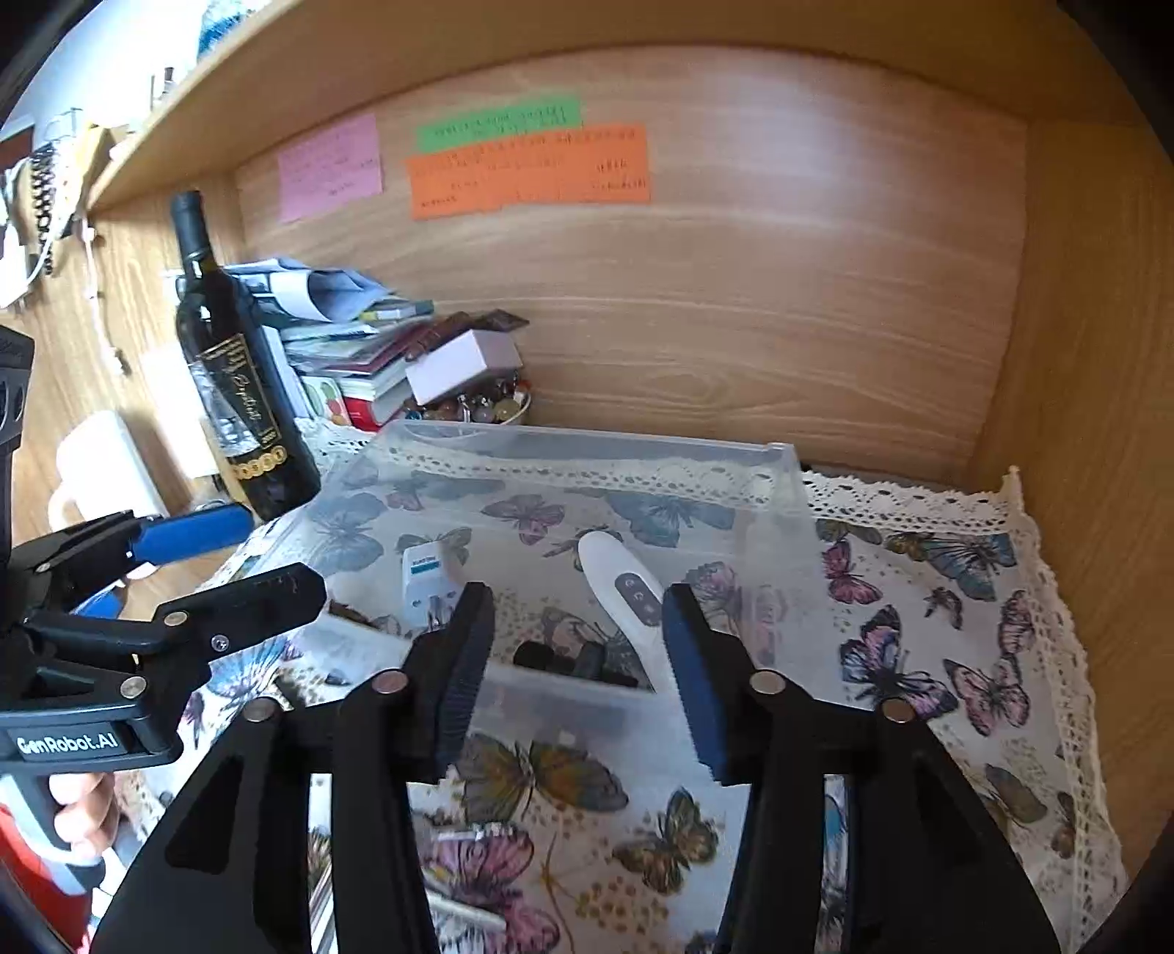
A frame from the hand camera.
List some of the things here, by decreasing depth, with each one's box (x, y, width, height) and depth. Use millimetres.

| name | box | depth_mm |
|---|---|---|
| bowl of beads | [401, 374, 132, 51] | 354 |
| small white box | [406, 330, 116, 75] | 324 |
| pink sticky note | [277, 112, 105, 110] | 314 |
| stack of books | [263, 297, 171, 135] | 312 |
| orange sticky note | [407, 125, 244, 94] | 273 |
| green sticky note | [417, 95, 165, 58] | 254 |
| white thermometer | [577, 531, 100, 163] | 234 |
| clear plastic box | [255, 422, 585, 529] | 143 |

